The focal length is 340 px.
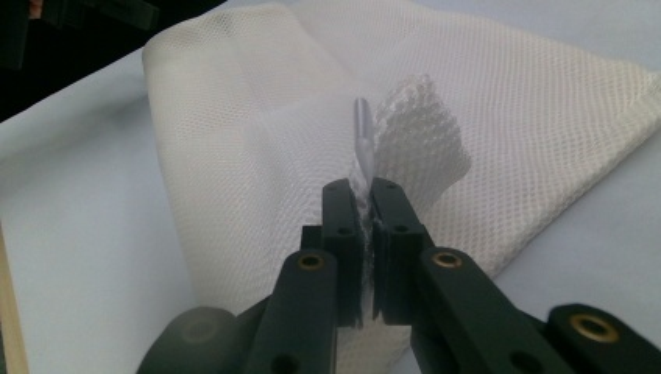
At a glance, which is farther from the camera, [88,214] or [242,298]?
[88,214]

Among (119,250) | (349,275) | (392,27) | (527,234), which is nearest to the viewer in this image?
(349,275)

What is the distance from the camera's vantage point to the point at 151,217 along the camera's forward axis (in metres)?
0.25

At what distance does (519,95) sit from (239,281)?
8.72 inches

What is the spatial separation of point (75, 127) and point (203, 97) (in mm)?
209

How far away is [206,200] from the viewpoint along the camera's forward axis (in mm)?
229

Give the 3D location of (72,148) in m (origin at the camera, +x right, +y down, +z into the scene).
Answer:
(-0.278, -0.042, 0.363)

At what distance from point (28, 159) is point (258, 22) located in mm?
297

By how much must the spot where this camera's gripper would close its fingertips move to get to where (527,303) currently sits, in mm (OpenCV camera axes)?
(81, 44, 40)

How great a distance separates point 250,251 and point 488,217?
5.23 inches

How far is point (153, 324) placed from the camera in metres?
0.19

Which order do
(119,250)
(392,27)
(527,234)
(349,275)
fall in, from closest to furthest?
1. (349,275)
2. (527,234)
3. (119,250)
4. (392,27)

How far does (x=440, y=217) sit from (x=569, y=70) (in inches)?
6.12

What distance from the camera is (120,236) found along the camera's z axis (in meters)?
0.25

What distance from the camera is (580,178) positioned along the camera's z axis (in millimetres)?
182

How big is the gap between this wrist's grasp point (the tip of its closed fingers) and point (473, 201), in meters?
0.10

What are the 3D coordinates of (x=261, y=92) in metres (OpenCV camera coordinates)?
(-0.060, -0.084, 0.300)

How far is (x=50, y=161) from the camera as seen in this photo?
0.36 m

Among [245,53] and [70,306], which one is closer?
[70,306]

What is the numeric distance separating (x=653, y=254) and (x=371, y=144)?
0.14m

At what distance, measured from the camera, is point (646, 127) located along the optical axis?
0.624 feet

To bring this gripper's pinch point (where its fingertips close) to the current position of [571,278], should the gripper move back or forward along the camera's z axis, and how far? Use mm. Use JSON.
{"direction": "forward", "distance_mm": 41}

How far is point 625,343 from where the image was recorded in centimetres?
5.2

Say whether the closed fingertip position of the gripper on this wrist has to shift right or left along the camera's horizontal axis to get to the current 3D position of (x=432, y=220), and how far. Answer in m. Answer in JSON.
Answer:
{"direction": "right", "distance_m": 0.047}

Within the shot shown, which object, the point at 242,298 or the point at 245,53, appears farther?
the point at 245,53

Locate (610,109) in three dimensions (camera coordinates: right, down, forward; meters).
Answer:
(0.173, -0.048, 0.207)

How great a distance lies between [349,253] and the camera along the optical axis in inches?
3.11
